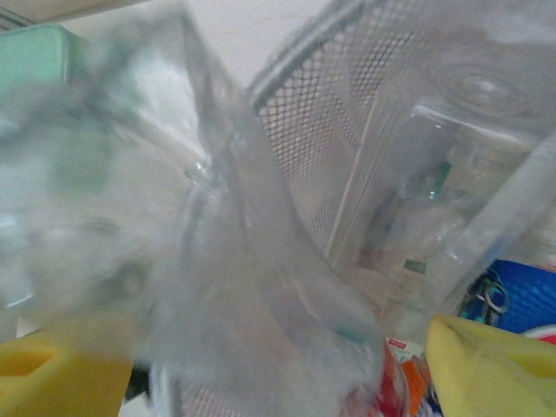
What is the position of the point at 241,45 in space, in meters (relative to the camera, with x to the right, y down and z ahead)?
(-0.046, -0.217, 0.453)

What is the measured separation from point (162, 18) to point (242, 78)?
0.186 m

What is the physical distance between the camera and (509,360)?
6.8cm

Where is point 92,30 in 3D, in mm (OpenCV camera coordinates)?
(-321, -310, 590)

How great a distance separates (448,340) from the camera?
8.3 cm

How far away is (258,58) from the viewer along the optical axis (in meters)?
0.440

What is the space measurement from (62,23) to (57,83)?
9.11 inches

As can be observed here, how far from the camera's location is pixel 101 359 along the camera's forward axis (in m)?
0.078

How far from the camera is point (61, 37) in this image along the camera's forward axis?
485 millimetres

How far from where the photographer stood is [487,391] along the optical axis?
0.224ft

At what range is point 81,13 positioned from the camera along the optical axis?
0.615 m

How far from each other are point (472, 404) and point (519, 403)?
0.016 meters

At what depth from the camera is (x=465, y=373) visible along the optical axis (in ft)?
0.250

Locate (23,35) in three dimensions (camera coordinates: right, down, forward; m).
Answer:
(-0.391, -0.268, 0.524)

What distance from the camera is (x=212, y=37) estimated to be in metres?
0.475

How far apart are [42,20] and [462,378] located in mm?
892
